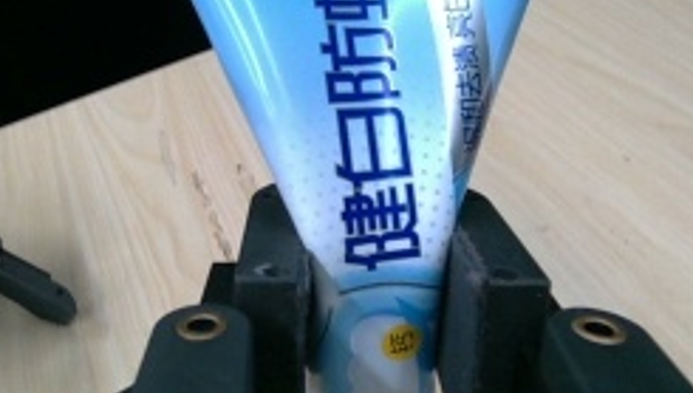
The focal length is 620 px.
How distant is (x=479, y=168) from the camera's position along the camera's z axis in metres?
0.313

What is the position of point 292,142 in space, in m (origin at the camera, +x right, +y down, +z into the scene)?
(-0.007, -0.007, 0.084)

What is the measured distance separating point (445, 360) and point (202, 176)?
0.265 m

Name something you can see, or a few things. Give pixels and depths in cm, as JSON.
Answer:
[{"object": "blue-and-white toothpaste tube", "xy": [371, 128], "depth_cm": 8.3}]

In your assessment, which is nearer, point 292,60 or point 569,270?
point 292,60

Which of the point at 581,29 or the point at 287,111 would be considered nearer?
the point at 287,111

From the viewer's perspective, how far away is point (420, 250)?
8.4cm

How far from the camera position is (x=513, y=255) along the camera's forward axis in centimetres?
7.9

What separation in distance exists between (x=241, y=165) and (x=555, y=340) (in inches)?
11.02

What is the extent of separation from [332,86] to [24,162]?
336 millimetres

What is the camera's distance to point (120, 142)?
0.359 metres

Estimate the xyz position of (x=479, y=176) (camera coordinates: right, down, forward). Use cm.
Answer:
(6.5, -1.0, 30.9)

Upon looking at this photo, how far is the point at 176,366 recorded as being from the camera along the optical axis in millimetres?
61

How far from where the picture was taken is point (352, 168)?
0.273 feet

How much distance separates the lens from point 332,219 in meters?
0.083

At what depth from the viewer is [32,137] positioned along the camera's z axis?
37.4cm

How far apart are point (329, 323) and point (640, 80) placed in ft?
1.033

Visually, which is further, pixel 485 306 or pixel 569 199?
pixel 569 199
